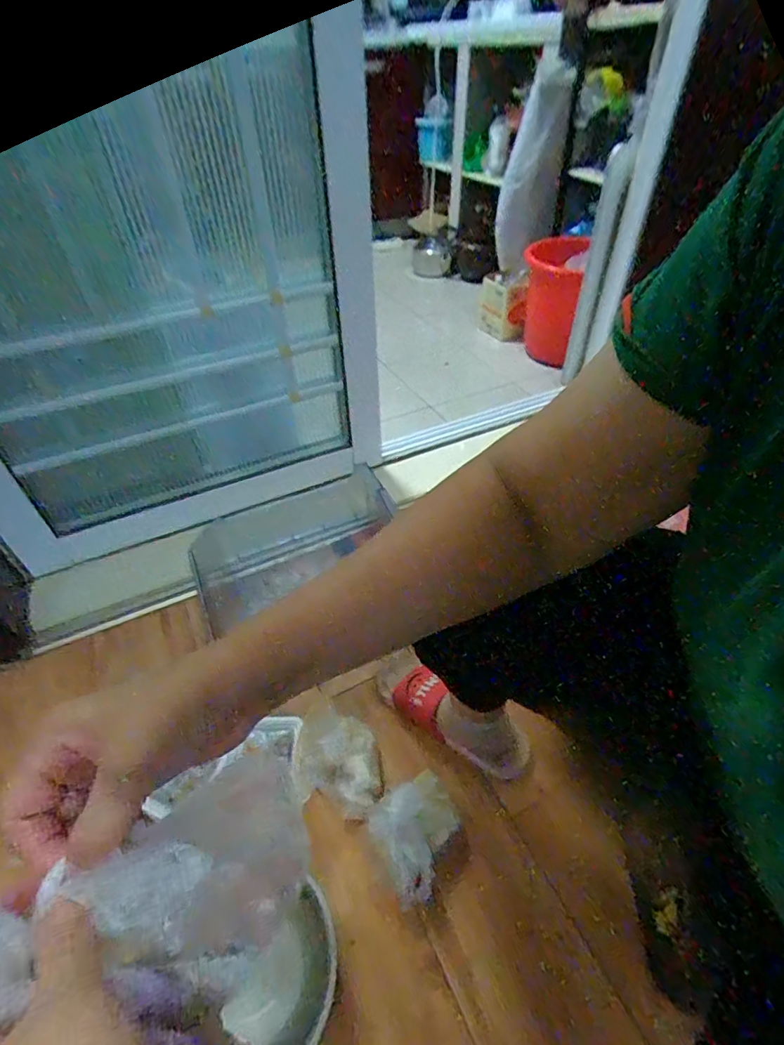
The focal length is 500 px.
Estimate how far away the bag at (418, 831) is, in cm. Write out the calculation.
Edge pixels: (384, 793), (432, 895)
Physical size ~ 14.5 cm
Apparent size = sqrt((432 - 384)**2 + (895 - 793)**2) = 113 px
Distance from the camera = focal length * physical size / apparent size = 500 * 14.5 / 113 = 64.2 cm
